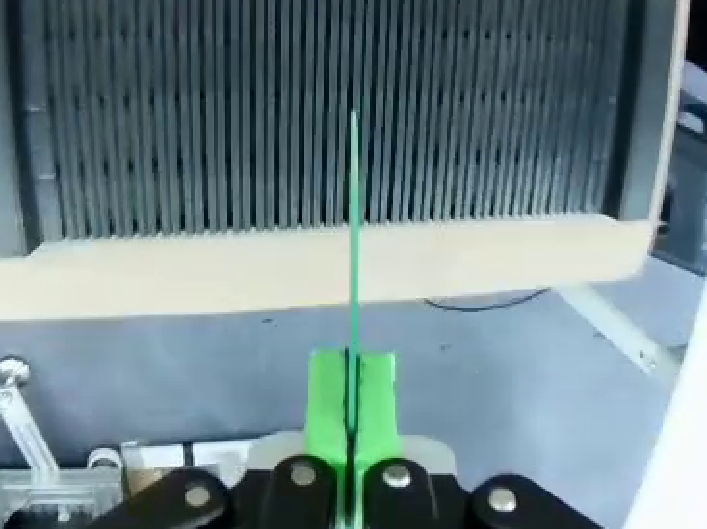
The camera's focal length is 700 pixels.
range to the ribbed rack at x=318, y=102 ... 43.2 cm
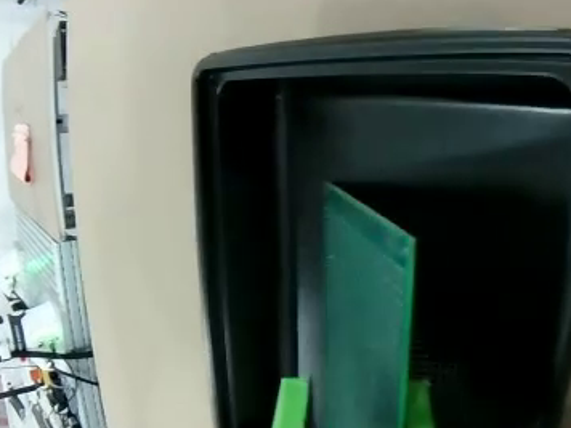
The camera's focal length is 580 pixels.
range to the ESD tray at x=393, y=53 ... 13.0 cm
